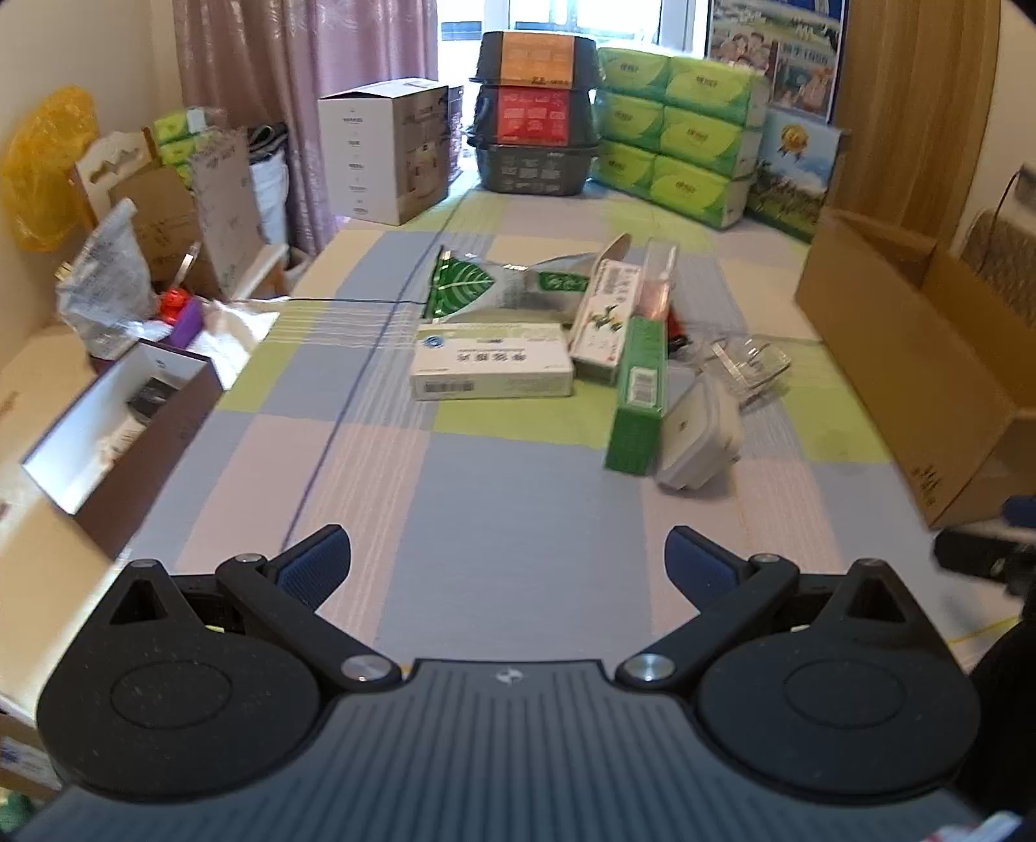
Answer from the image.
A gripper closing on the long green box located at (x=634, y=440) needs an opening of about 3.1 centimeters.
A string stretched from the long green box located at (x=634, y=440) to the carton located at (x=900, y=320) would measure 27.4 centimeters.
